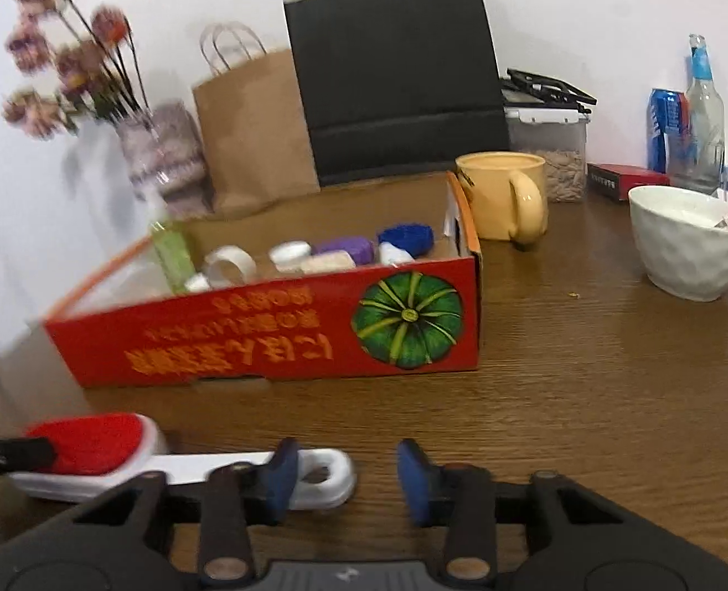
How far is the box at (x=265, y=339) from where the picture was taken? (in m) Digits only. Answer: 0.236
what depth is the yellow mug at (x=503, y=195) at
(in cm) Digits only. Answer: 37.5
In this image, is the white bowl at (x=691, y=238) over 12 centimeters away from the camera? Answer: Yes.
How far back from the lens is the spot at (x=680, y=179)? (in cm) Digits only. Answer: 40.9
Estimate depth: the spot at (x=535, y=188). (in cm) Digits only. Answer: 33.7
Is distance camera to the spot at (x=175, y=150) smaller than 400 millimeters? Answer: No.
